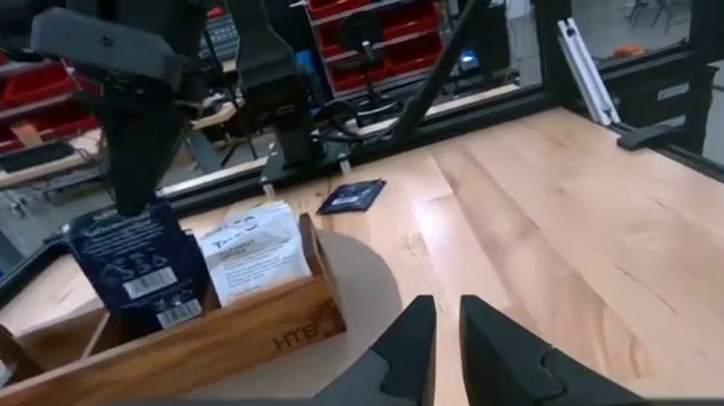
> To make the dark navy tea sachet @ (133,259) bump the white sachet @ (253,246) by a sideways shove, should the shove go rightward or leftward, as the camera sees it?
rightward
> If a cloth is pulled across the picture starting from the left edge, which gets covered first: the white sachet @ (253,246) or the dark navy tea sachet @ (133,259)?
the dark navy tea sachet
